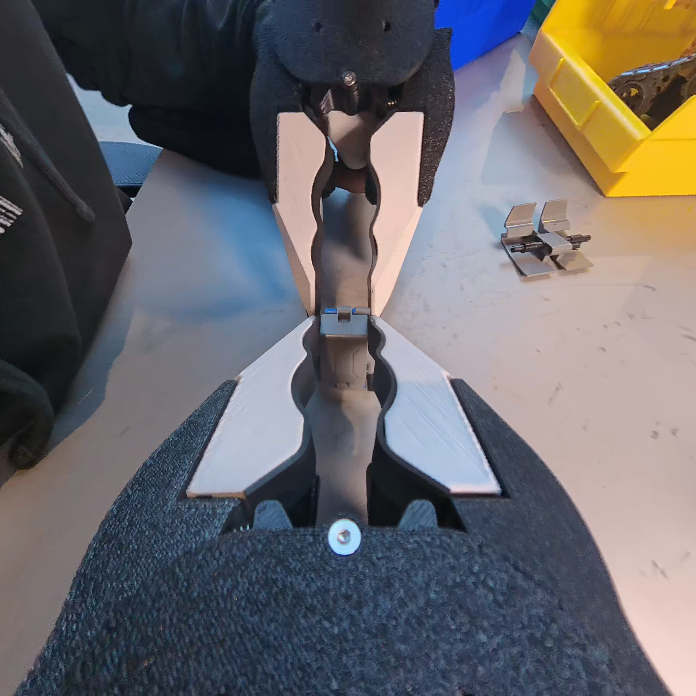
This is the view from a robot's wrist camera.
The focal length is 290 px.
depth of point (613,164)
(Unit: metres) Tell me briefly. Point (613,164) lies at roughly 0.232 m from the camera.
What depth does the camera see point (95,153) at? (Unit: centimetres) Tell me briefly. Looking through the camera, point (95,153) is about 19.3 cm away.
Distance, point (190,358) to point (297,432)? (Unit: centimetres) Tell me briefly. Measured point to point, point (190,358) and point (297,432) are 13.4 cm apart.
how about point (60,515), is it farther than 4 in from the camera Yes.
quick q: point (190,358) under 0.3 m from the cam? Yes.
